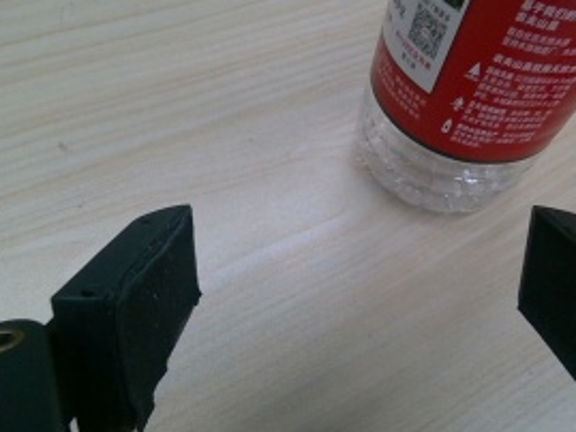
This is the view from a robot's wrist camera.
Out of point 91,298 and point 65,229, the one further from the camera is point 65,229.
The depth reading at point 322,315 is 0.145 m.
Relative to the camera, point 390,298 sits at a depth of 0.148 m.
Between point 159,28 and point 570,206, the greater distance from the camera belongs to point 159,28.
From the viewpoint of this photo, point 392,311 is 0.146 m away.
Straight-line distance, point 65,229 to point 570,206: 0.181 m.
